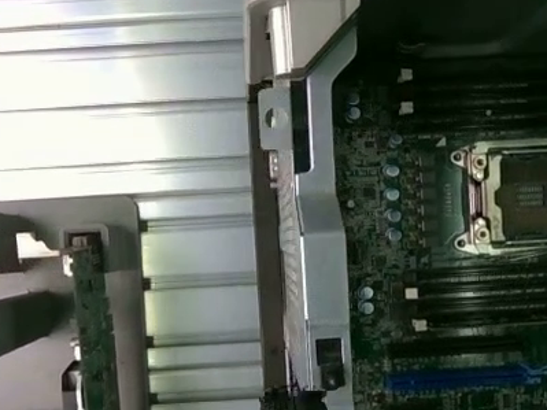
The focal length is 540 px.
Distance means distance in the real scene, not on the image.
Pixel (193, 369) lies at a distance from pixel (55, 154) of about 0.175 m.
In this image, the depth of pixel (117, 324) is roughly 0.359 m.
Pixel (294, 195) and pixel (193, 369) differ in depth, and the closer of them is pixel (294, 195).
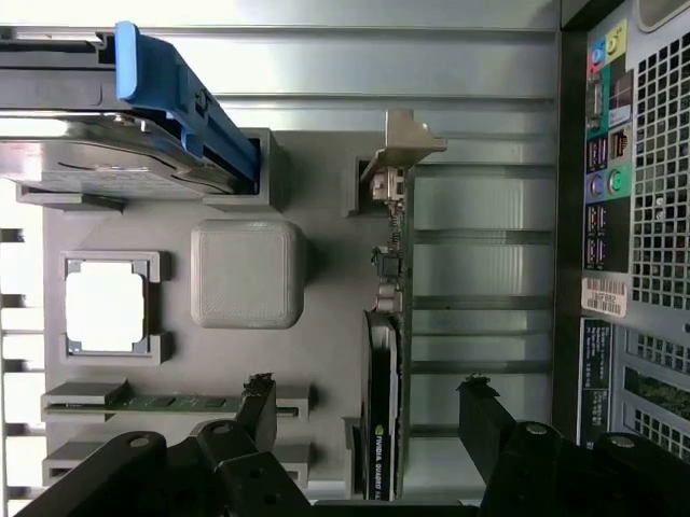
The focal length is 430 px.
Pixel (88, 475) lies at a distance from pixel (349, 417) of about 0.188 m.
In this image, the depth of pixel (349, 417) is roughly 0.254 m.
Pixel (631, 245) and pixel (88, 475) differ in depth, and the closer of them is pixel (88, 475).
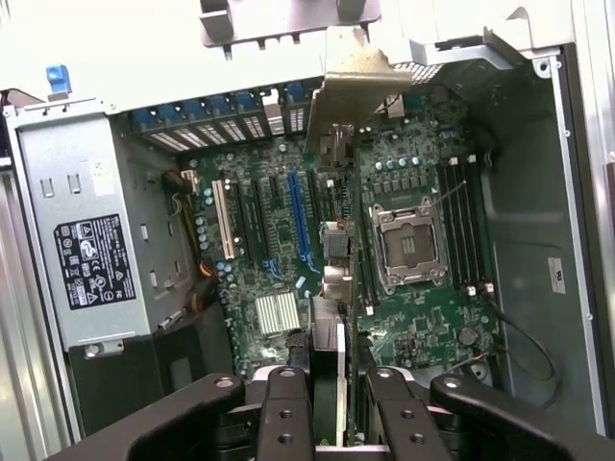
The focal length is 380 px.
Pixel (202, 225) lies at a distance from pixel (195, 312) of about 0.109 m.
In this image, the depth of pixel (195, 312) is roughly 0.347 m.
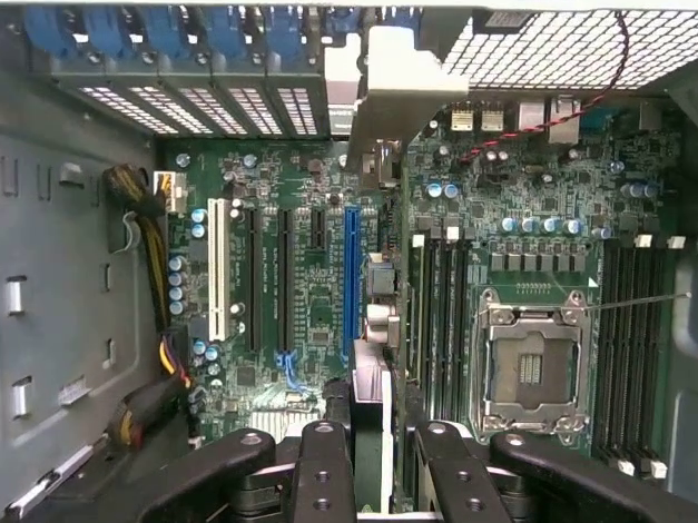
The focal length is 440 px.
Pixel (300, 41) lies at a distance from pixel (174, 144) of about 0.145 m.
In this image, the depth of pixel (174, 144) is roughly 0.269 m.
